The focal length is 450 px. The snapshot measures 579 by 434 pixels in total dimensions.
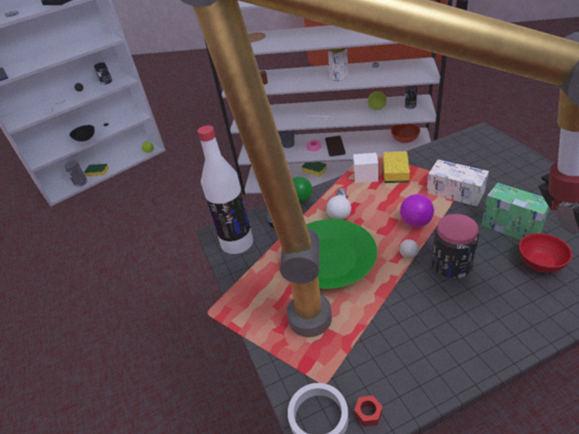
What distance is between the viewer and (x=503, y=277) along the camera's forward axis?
887 mm

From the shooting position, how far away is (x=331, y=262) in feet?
3.163

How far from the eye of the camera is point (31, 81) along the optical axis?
7.201ft

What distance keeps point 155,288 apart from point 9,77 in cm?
113.6

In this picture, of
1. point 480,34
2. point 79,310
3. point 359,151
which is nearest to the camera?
point 480,34

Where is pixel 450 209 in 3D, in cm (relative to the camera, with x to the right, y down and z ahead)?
(37.6, -1.7, 105.1)

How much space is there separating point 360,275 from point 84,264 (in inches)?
58.81

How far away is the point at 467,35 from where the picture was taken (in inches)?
19.10

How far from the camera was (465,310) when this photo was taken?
2.760 feet

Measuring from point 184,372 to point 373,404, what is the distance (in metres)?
0.965

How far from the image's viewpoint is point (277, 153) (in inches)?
23.67

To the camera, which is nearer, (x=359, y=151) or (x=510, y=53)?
(x=510, y=53)

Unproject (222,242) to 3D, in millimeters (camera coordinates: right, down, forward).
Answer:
(-151, 56, 1018)

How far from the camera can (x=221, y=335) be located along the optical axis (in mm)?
1609

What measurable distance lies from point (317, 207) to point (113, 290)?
111.4 cm

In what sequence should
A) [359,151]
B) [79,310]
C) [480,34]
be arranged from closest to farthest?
1. [480,34]
2. [79,310]
3. [359,151]

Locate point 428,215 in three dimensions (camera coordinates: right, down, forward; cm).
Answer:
(29.9, -0.4, 97.2)

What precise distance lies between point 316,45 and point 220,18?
52.18 inches

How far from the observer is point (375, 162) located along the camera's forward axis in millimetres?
1124

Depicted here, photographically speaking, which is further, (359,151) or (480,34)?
(359,151)

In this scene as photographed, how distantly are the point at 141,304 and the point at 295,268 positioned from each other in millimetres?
1224

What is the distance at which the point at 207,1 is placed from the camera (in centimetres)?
46.0
